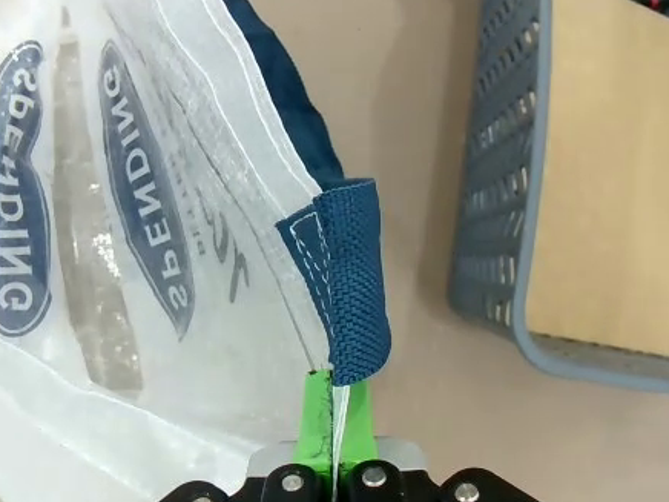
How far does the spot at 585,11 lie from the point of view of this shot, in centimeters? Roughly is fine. I'd say 33 centimeters.
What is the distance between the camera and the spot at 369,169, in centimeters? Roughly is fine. Roughly 33 centimeters from the viewpoint.
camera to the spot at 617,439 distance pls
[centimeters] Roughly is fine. Its depth is about 34 centimeters.
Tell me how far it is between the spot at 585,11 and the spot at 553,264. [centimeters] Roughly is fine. Looks like 17 centimeters.
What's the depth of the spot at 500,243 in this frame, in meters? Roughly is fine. The camera is 0.23 meters from the spot at 500,243.
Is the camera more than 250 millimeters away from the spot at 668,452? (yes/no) Yes.
